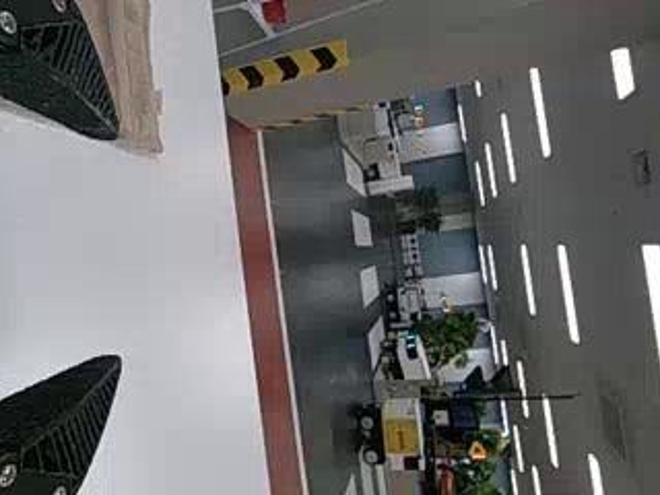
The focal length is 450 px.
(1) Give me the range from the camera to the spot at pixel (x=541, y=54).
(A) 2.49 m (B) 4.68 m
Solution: A
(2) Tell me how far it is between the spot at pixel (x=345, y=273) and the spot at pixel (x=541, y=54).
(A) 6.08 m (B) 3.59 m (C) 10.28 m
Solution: B
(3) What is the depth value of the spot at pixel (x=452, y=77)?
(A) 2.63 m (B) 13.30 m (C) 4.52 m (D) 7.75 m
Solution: A
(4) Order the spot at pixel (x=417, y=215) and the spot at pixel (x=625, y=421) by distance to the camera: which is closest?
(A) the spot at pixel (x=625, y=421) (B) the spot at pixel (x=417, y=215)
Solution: A
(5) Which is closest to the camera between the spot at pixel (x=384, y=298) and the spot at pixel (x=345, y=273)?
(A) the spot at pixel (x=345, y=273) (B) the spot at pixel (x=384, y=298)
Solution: A
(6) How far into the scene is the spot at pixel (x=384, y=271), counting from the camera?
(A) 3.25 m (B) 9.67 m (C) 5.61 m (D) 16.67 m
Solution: B
